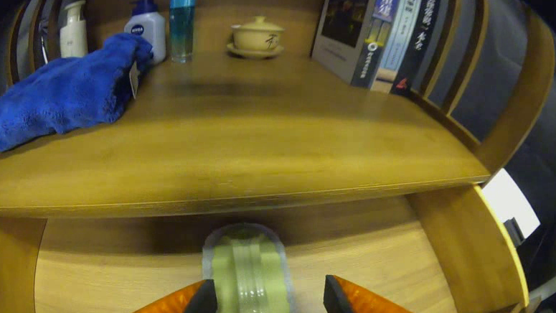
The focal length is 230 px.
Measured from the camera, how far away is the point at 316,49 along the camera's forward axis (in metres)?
0.363

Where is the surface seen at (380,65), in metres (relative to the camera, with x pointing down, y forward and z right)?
(-0.142, 0.261, 0.133)

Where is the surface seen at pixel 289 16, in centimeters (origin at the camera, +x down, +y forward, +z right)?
(-30.3, 35.4, 2.3)

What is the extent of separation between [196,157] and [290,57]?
1.032 ft

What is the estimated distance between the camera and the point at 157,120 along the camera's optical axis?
0.157 m

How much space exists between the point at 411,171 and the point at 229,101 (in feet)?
0.515

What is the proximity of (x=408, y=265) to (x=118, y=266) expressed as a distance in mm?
296

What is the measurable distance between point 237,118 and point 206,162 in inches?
2.19

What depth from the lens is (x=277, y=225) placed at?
213 millimetres

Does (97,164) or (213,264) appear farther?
(213,264)

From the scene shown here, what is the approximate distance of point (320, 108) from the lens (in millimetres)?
201

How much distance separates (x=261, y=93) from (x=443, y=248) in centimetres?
28.2

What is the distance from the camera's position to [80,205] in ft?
0.292

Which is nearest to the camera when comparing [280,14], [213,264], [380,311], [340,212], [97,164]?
[380,311]

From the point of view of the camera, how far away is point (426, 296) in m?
0.163

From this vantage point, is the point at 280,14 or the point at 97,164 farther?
the point at 280,14

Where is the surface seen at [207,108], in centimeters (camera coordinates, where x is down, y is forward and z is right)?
(-4.5, 17.6, -5.5)

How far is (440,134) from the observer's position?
0.695ft

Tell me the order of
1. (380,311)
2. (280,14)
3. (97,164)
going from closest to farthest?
(380,311) → (97,164) → (280,14)

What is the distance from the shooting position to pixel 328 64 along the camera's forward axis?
327 mm

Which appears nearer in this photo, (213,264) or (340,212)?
(213,264)

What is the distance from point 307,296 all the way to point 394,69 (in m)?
0.322

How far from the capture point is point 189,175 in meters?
0.117
